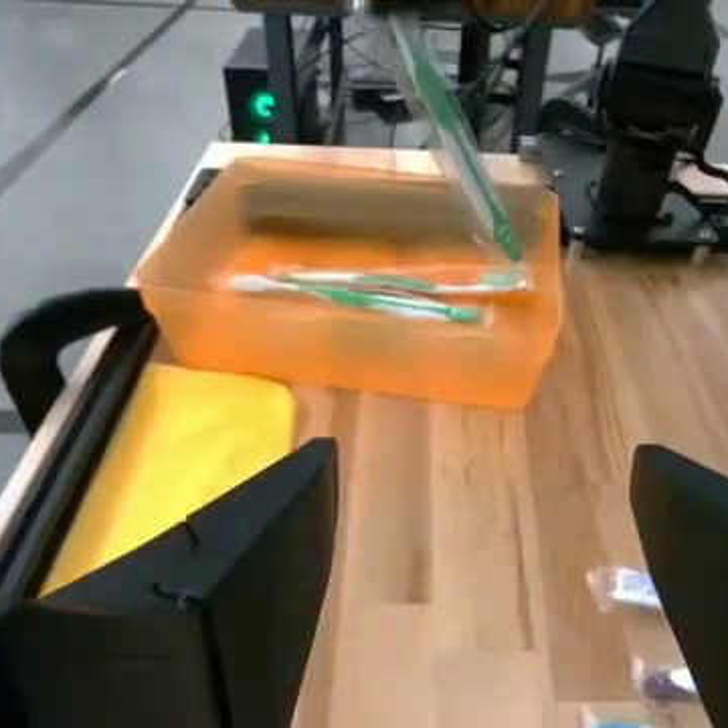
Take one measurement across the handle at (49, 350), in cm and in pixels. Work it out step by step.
True size ≈ 8.8 cm
Opposite edges: (9, 391), (111, 290)
Size in the image = √((111 − 9)² + (391 − 290)²) = 144 px
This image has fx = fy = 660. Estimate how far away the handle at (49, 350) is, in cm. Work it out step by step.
Distance from the camera = focal length × true size / size in the image = 660 × 8.8 / 144 = 40.3 cm
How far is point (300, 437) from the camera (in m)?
0.40
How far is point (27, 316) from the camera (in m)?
0.39
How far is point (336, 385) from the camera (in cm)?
42.4
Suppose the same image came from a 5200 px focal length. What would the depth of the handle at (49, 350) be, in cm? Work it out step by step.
Distance from the camera = focal length × true size / size in the image = 5200 × 8.8 / 144 = 317.8 cm
